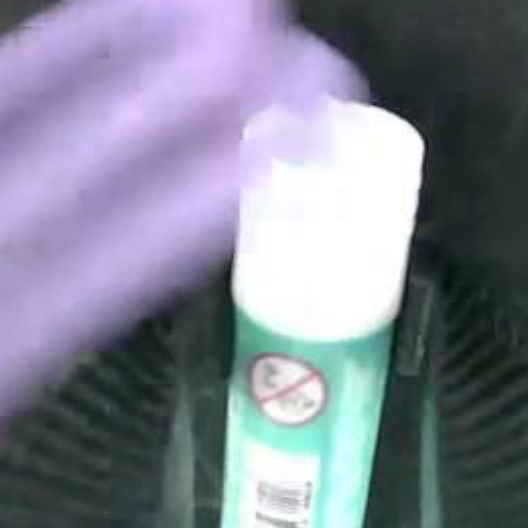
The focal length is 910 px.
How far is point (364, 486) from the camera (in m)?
0.12
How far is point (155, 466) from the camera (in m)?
0.09
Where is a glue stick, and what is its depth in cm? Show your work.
Location: (325, 212)
Endpoints: (234, 367), (386, 381)
Apparent span = √((386 − 234)² + (381 − 367)²) = 153 px
Physical span ≈ 1.9 cm
Depth = focal length × physical span ÷ apparent span = 910 × 1.9 ÷ 153 = 11.3 cm
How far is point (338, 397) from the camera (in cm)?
11.3
